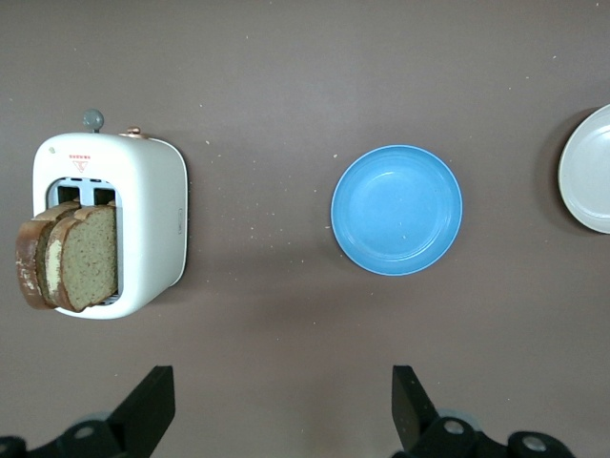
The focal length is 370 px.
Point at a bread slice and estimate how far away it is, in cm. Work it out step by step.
Pixel: (34, 231)
Edges: (27, 302), (52, 207)
Size in the image = sqrt((52 - 27)^2 + (302 - 207)^2) = 98 px
True size: about 10.2 cm
Depth = focal length * true size / size in the image = 370 * 10.2 / 98 = 38.5 cm
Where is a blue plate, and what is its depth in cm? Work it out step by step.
Pixel: (396, 199)
Edges: (331, 210), (461, 210)
Size in the image = 461 - 331 = 130 px
True size: about 19.8 cm
Depth = focal length * true size / size in the image = 370 * 19.8 / 130 = 56.4 cm
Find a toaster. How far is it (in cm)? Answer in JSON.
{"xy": [132, 169], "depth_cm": 42.1}
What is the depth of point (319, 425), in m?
0.65
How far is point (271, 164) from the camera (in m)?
0.57
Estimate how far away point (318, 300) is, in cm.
60.8
